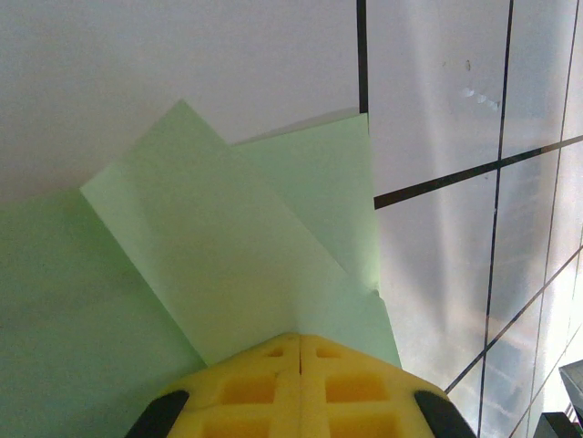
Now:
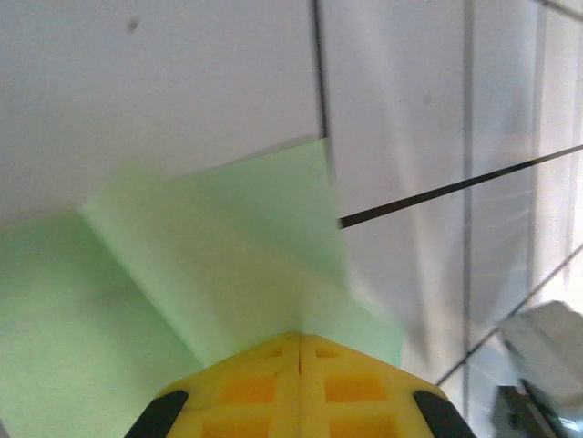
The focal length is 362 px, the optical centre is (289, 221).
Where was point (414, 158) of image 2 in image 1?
[446, 135]
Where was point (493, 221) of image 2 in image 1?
[516, 207]
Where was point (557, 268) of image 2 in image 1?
[570, 257]
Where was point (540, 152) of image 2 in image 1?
[565, 135]
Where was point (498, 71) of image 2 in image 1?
[533, 43]
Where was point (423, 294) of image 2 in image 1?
[446, 284]
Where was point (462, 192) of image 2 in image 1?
[489, 175]
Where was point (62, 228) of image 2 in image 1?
[51, 204]
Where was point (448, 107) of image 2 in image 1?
[482, 80]
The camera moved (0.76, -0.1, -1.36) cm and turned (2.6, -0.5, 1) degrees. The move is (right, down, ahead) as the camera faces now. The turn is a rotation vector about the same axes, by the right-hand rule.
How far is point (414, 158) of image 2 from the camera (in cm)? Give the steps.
Match in image 1: (446, 135)
Lens distortion: small
Corrected for the turn = (446, 135) rotated by (-2.6, 0.5, -1) degrees = (447, 149)
Disparity in x = 447 - 414 = 33 px
Pixels from centre = 447 - 289 = 158 px
Depth = (focal length * move right - pixels from centre * move ahead) / disparity = (362 * 0.76 - 158 * (-1.36)) / 33 = (275.12 - (-214.88)) / 33 = 490 / 33 = 14.8 cm
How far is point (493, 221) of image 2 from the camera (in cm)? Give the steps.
Match in image 1: (516, 207)
Lens distortion: small
Corrected for the turn = (516, 207) rotated by (-2.6, 0.5, -1) degrees = (520, 219)
Disparity in x = 520 - 493 = 27 px
Pixels from centre = 520 - 289 = 231 px
Depth = (focal length * move right - pixels from centre * move ahead) / disparity = (362 * 0.76 - 231 * (-1.36)) / 27 = (275.12 - (-314.16)) / 27 = 589.28 / 27 = 21.8 cm
